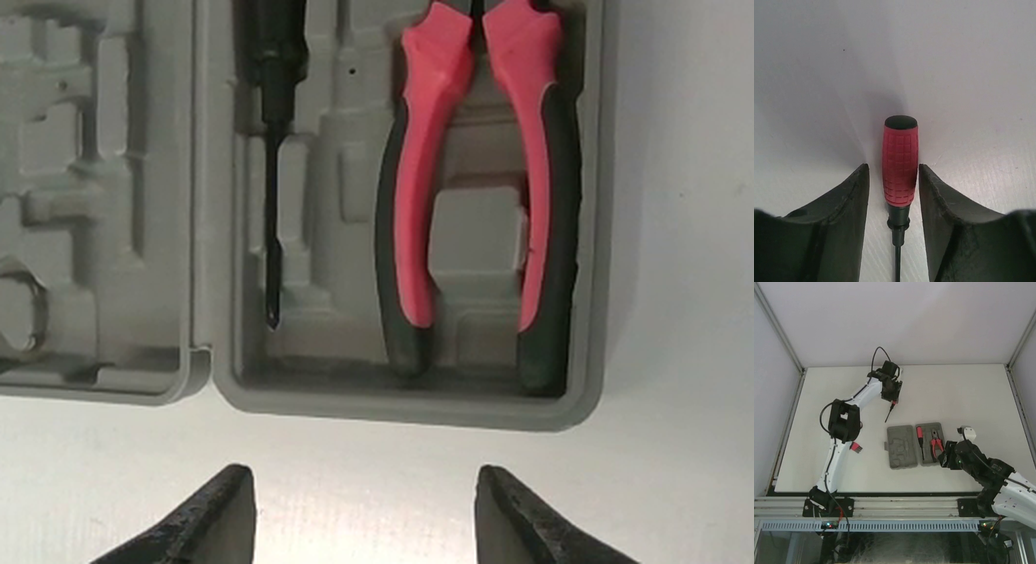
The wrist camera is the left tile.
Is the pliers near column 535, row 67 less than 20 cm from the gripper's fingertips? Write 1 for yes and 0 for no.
1

